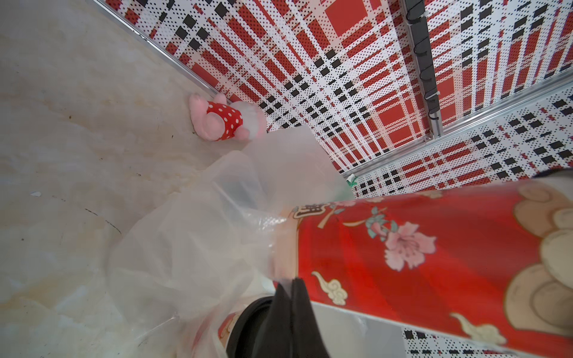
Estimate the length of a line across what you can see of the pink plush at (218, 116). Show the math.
True size ≈ 16.4 cm
Opposite edges: (190, 117), (266, 116)
Size in pixels = √((266 − 190)² + (117 − 116)²) = 76 px
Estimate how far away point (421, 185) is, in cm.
74.4
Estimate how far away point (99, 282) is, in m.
0.225
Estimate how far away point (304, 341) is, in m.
0.061
